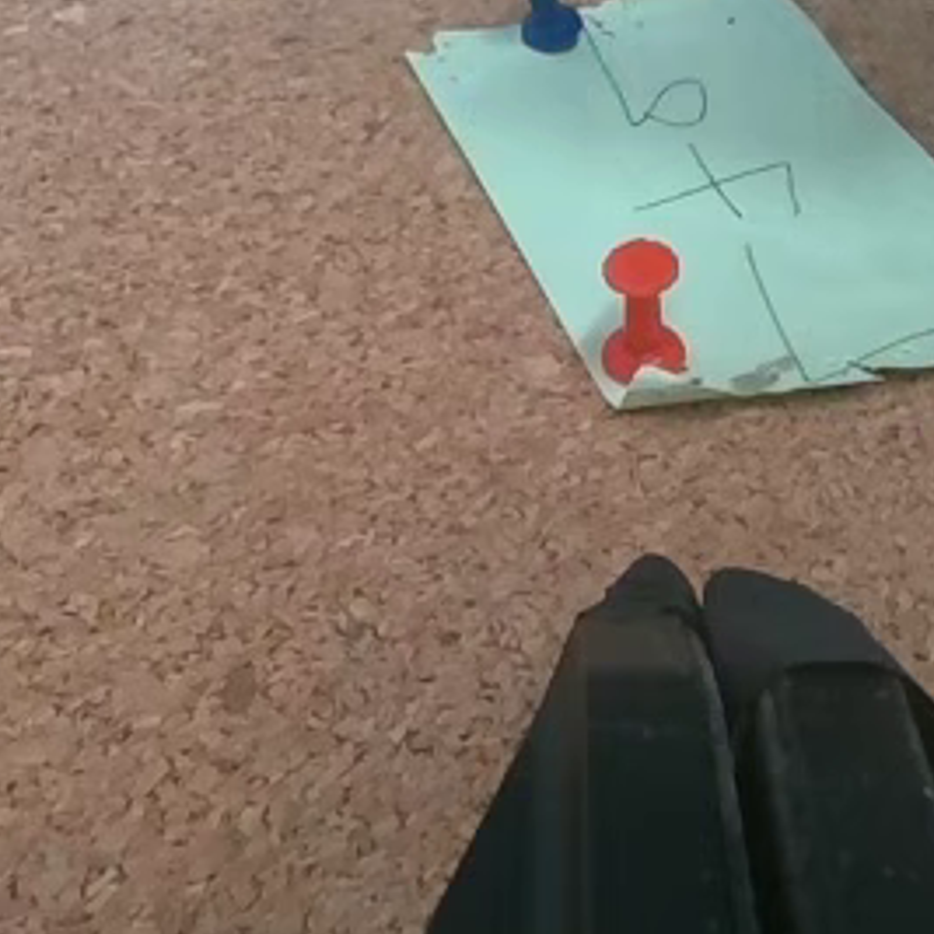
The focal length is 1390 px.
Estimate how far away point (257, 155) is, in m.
0.153
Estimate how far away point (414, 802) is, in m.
0.100
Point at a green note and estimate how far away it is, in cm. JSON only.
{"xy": [708, 127], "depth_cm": 16.2}
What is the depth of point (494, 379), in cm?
13.1
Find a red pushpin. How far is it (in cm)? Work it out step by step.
Pixel: (638, 267)
Edge pixels: (643, 239), (643, 365)
Size in pixels = 365 − 239 = 126 px
Real size ≈ 1.2 cm
Depth = focal length × real size ÷ size in pixels = 1390 × 1.2 ÷ 126 = 13.2 cm
